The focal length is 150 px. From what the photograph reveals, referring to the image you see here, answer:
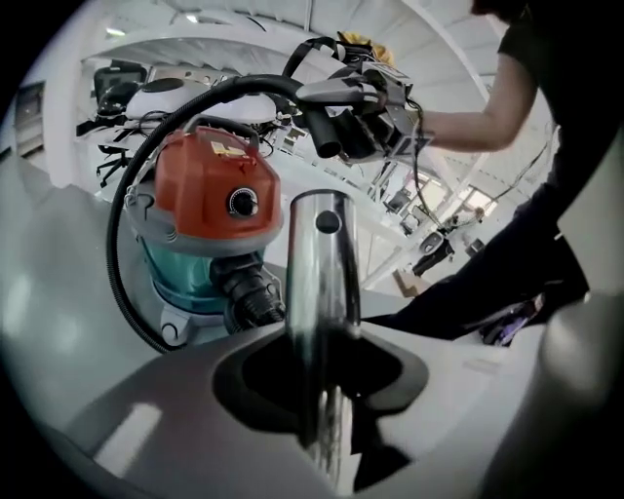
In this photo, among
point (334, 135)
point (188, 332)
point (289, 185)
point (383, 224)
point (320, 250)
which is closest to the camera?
point (320, 250)

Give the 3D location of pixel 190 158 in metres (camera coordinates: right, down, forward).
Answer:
(-0.150, -0.109, 0.128)

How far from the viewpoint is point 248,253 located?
0.744 ft

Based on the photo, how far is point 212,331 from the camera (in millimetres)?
319

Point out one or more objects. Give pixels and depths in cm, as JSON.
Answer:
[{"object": "chrome wand tube", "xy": [321, 282], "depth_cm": 7.9}]

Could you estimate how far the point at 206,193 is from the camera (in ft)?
0.472

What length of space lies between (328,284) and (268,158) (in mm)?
619

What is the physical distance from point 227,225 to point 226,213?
0.052 ft

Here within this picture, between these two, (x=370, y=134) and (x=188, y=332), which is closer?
(x=370, y=134)

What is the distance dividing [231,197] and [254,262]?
0.368ft

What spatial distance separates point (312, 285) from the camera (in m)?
0.080

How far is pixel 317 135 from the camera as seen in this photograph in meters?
0.143

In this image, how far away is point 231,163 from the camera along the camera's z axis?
6.50 inches

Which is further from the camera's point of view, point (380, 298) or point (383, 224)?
point (380, 298)

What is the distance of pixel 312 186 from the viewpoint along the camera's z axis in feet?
1.686

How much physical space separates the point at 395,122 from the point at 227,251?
278mm

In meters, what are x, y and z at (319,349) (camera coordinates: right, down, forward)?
(0.002, 0.056, 0.073)

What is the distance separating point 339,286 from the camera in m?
0.080
